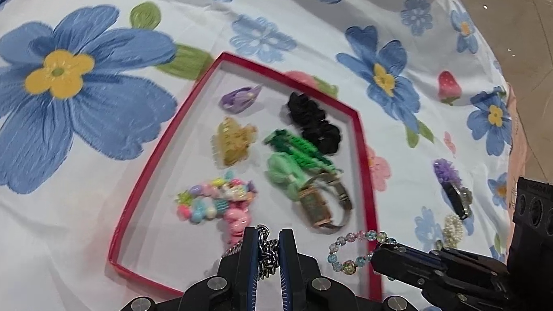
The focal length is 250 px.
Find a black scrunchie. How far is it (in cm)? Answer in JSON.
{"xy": [313, 122], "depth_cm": 28.9}
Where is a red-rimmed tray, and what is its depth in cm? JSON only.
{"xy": [360, 150], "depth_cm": 29.9}
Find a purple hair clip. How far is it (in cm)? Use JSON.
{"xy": [444, 170], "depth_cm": 42.8}
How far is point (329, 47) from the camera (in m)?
0.434
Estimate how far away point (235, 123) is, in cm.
23.1
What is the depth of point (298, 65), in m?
0.371
